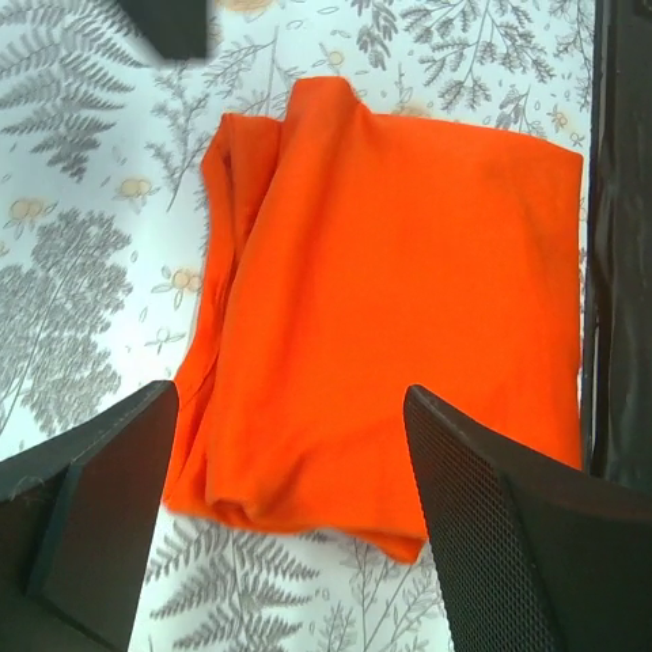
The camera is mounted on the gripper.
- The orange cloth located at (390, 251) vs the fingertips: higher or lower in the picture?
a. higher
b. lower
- a.
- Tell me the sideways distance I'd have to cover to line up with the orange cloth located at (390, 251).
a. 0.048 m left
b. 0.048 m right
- b.
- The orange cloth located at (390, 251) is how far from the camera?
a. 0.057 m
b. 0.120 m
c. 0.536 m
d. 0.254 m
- d.
